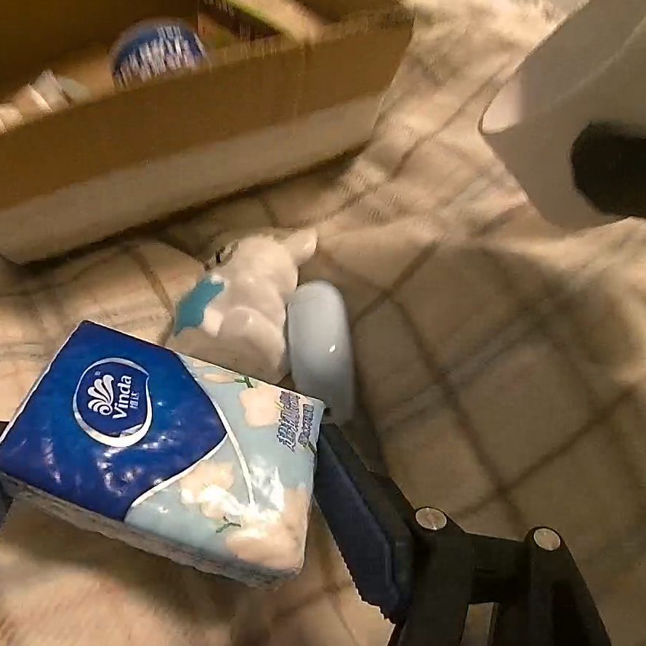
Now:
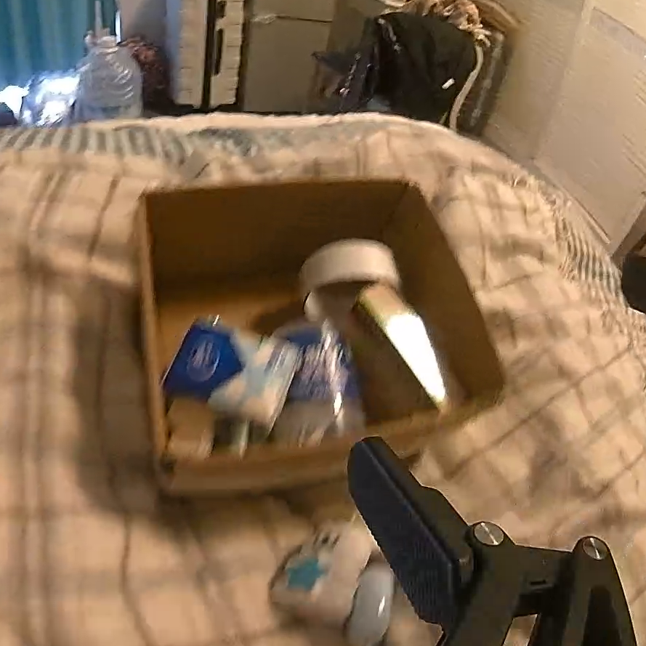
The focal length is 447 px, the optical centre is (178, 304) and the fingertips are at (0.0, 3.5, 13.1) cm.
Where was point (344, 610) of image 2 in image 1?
[269, 342]
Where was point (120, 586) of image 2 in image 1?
out of view
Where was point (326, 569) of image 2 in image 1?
[220, 288]
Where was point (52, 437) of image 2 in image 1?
out of view
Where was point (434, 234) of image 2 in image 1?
out of view
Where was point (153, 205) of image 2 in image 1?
out of view
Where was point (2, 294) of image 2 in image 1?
out of view
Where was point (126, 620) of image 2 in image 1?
out of view
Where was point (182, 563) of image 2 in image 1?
[29, 331]
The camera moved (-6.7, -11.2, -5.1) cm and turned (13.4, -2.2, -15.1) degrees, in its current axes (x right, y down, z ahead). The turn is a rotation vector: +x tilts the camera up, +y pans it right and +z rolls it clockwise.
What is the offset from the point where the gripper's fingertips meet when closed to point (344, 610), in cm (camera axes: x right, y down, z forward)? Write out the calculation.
Match in image 1: (269, 342)
Lens distortion: too large to triangulate
Depth by eye ≈ 19.5 cm
Right of the camera ≈ 9.3 cm
Down from the camera ≈ 17.2 cm
Offset = (right, down, depth) - fingertips = (9.3, 17.2, 19.5) - (0.0, 3.5, 13.1) = (9.3, 13.7, 6.4) cm
Between the fingers? no
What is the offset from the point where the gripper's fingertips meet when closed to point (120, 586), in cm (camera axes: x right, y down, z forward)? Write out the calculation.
Match in image 1: out of view, so can't triangulate
Depth by eye ≈ 19.7 cm
Right of the camera ≈ -3.0 cm
Down from the camera ≈ 14.6 cm
Offset = (right, down, depth) - fingertips = (-3.0, 14.6, 19.7) - (0.0, 3.5, 13.1) = (-3.0, 11.1, 6.6) cm
Between the fingers? no
